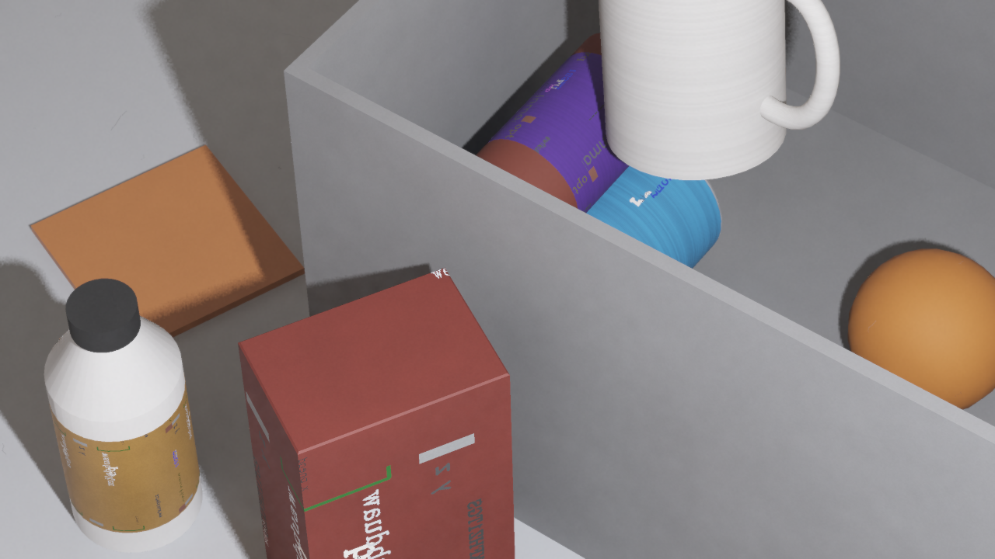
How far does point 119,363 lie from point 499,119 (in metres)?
0.24

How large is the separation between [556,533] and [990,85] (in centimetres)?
30.3

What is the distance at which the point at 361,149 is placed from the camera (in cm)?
124.4

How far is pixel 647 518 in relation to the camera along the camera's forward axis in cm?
129.4

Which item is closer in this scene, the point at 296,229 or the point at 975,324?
the point at 975,324

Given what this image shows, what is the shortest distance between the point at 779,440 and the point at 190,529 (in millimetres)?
304

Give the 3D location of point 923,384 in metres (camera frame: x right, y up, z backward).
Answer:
(0.188, -0.047, -1.350)

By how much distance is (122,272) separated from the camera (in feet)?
4.79

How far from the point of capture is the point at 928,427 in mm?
1129

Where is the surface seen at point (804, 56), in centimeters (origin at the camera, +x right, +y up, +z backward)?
(15.2, 11.0, -150.6)

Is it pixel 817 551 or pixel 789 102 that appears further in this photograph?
pixel 789 102

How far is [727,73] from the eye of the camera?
127.7 cm

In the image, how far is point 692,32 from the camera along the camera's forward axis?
4.142 feet

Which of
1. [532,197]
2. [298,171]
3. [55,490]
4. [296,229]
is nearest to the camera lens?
[532,197]

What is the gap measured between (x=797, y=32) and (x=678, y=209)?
15.1 cm

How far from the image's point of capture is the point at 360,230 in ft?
4.22

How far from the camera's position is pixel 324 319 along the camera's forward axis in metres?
1.22
